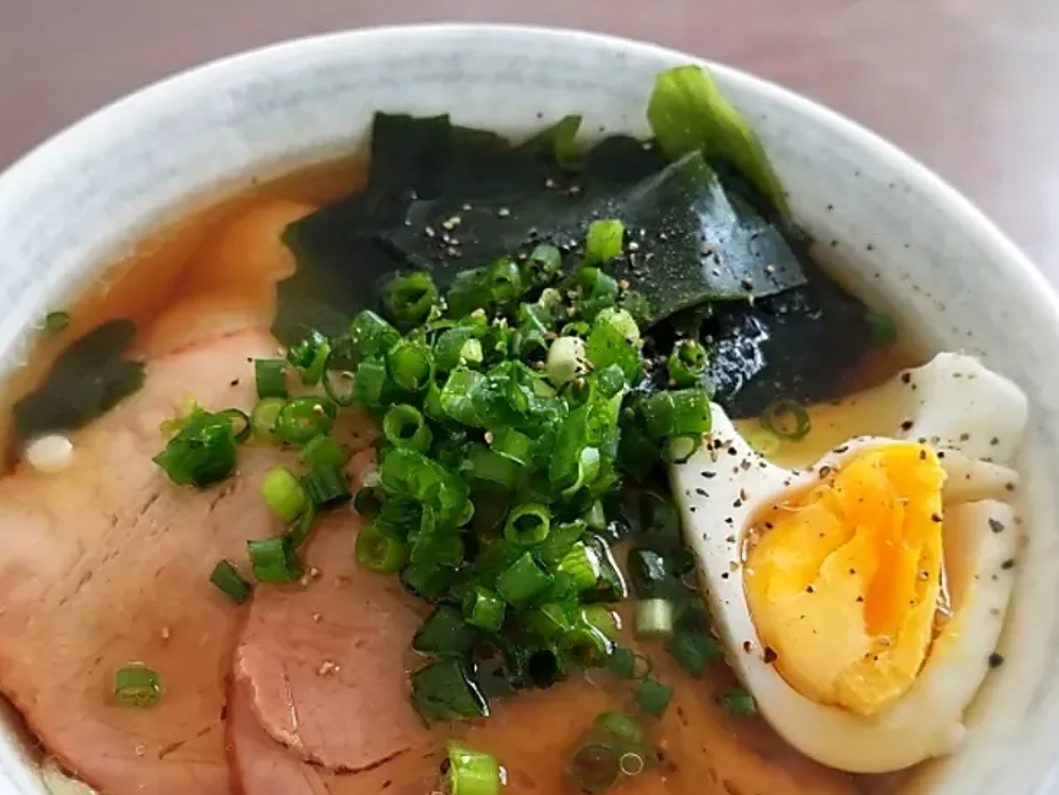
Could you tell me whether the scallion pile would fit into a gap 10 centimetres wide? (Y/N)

Y.

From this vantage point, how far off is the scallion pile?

Roughly 24.6 centimetres.

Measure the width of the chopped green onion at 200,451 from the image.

Roughly 0.9 centimetres.

